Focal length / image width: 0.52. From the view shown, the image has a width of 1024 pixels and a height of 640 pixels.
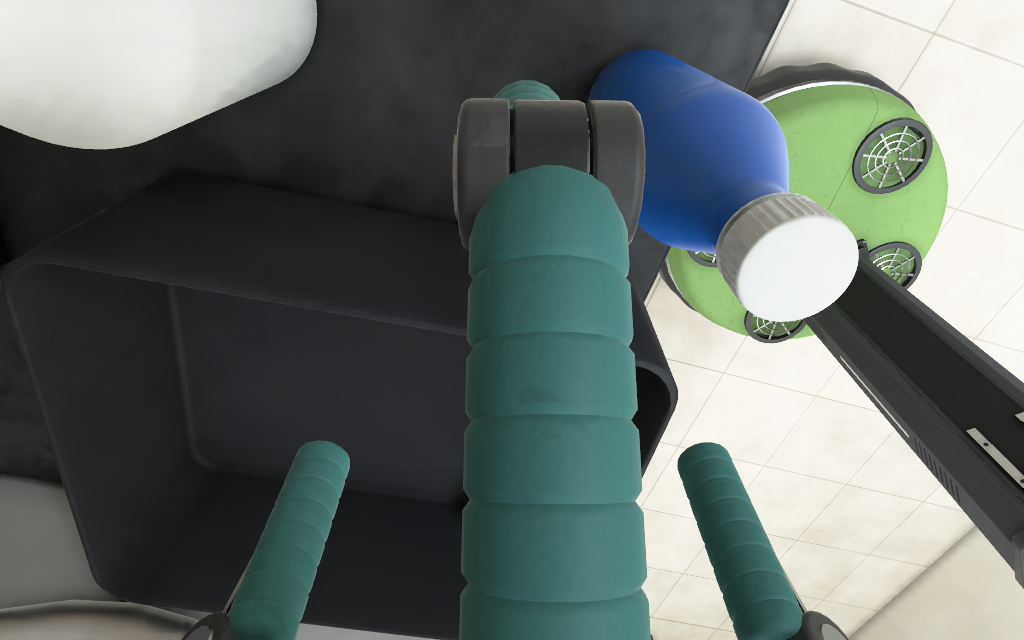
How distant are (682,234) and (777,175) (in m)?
0.038

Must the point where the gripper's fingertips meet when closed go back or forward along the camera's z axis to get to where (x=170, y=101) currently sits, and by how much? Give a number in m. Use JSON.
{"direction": "forward", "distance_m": 0.078}

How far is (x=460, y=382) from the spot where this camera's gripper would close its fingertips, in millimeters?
350

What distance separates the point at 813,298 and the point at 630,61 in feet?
0.687

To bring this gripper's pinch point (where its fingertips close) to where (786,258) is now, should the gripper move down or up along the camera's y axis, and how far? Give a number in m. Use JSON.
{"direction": "up", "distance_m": 0.029}

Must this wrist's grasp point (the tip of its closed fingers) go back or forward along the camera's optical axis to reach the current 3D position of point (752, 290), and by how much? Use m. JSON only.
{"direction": "forward", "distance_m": 0.028}

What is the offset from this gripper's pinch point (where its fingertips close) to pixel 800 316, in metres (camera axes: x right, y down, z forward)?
(0.085, -0.013, 0.033)

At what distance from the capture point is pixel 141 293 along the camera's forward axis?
0.392 m

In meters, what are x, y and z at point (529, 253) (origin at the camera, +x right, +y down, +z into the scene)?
(0.001, -0.005, 0.042)

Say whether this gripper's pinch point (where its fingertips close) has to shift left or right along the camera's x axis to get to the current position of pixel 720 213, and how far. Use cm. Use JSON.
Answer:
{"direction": "right", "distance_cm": 6.7}

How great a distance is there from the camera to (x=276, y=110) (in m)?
0.363

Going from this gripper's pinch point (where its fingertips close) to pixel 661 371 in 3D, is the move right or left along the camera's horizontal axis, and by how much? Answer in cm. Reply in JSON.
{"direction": "right", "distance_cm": 8.0}

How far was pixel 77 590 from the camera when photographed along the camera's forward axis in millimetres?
470

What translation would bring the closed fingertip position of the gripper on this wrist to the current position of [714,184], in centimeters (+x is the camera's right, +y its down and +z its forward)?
(6.8, -5.8, 5.8)

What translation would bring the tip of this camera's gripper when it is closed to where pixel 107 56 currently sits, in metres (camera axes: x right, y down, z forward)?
(-0.134, -0.098, 0.050)

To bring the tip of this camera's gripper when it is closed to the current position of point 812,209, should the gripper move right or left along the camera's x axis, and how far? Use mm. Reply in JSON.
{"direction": "right", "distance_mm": 82}

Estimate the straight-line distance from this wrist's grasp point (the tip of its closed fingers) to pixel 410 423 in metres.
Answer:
0.391

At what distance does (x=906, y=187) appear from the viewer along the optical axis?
3.414 feet

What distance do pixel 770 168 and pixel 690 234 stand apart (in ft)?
0.111

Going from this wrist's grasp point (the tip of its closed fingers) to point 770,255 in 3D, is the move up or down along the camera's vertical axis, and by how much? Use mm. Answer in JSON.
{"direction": "up", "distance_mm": 30}
